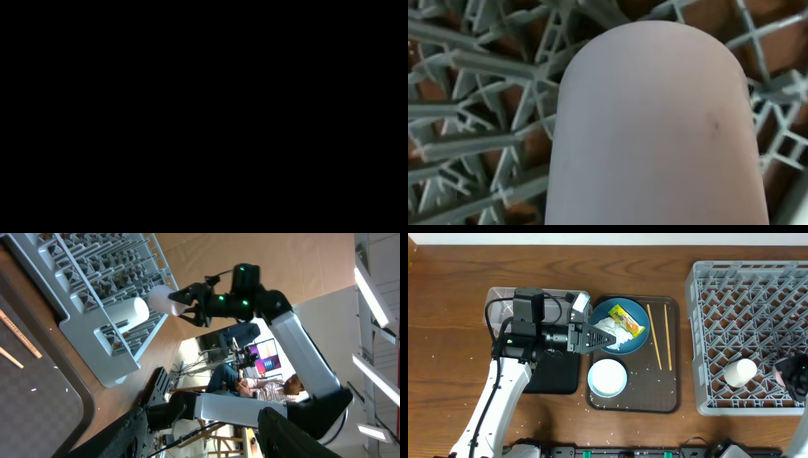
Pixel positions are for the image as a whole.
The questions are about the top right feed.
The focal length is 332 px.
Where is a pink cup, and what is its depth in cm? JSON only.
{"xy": [658, 180], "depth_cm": 7.5}
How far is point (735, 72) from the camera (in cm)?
10.3
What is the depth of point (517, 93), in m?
0.25
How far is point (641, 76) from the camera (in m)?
0.09
